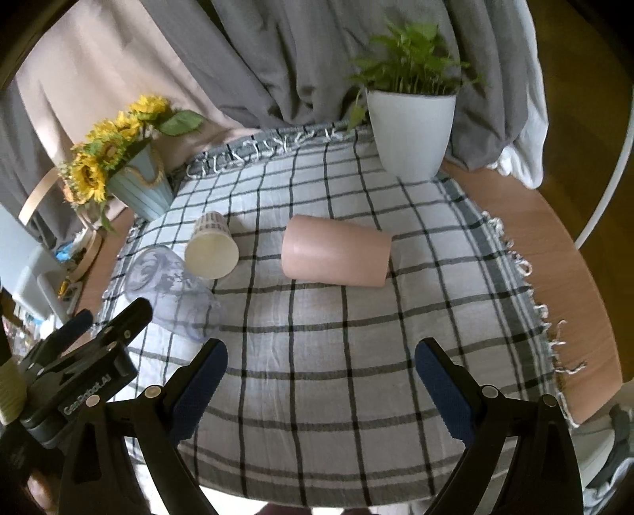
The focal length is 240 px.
Which is farther away in this picture, the pink cup or point [310, 65]? Reply in plain English. (Use n/a if it's out of view.) -> Point [310, 65], it's more distant.
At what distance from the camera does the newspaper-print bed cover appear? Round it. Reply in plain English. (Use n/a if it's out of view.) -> n/a
distance point [321, 324] and point [384, 159]
Round it. Reply in plain English. -> I get 0.30 m.
What's the distance from my viewpoint to the paper cup? Round it. Reply in plain English. (Use n/a if it's out of view.) -> The camera is 0.29 m from the paper cup.
